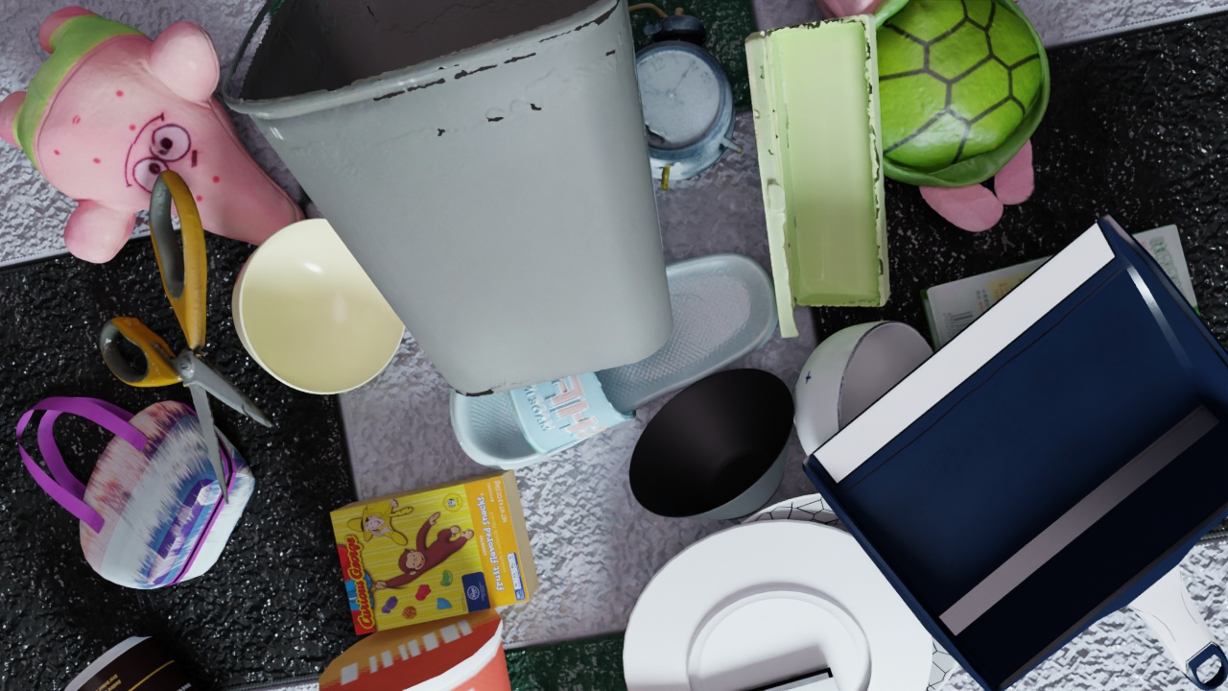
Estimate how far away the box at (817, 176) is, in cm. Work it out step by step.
Opposite edges: (809, 24), (840, 307)
Real span across the line of sight ≈ 18.1 cm
Apparent span = √((840 − 809)² + (307 − 24)²) = 285 px
Focal length ≈ 880 px
Depth = focal length × real span ÷ apparent span = 880 × 18.1 ÷ 285 = 55.9 cm
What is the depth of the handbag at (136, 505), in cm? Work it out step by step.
Opposite edges: (31, 475), (254, 475)
Real span across the line of sight ≈ 16.4 cm
Apparent span = 254 − 31 = 223 px
Depth = focal length × real span ÷ apparent span = 880 × 16.4 ÷ 223 = 64.7 cm
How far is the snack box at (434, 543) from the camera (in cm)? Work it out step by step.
Opposite edges: (341, 572), (527, 532)
Real span across the line of sight ≈ 13.6 cm
Apparent span = √((527 − 341)² + (572 − 532)²) = 190 px
Depth = focal length × real span ÷ apparent span = 880 × 13.6 ÷ 190 = 63.0 cm
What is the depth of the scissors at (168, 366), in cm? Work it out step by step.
Opposite edges: (164, 171), (227, 498)
Real span across the line of sight ≈ 22.3 cm
Apparent span = √((227 − 164)² + (498 − 171)²) = 333 px
Depth = focal length × real span ÷ apparent span = 880 × 22.3 ÷ 333 = 58.9 cm
